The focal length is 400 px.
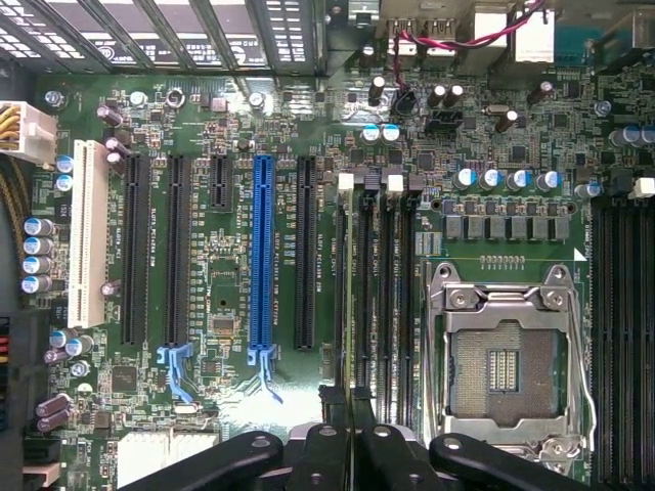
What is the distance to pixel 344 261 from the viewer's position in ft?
0.634

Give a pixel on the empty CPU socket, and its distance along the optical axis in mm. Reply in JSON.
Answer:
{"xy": [506, 358], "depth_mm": 191}

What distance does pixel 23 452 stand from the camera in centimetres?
17.1

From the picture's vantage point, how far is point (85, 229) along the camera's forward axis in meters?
0.183

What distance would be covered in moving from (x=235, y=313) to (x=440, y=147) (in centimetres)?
12.8

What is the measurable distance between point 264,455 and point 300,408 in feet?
0.354

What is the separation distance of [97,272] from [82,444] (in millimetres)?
84

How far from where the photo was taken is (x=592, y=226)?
19.6 centimetres

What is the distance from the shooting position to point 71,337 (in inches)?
7.43

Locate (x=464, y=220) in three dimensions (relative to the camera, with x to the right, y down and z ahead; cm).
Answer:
(6.7, -1.4, 19.5)

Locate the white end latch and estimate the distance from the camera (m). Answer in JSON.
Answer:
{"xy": [345, 182], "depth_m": 0.177}

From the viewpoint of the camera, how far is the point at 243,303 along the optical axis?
19.5cm

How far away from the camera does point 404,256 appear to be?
19.4 centimetres

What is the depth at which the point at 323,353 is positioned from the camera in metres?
0.194

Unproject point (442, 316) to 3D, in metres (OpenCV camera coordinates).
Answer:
(0.055, 0.032, 0.192)

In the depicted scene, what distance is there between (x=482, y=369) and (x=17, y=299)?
0.736 feet
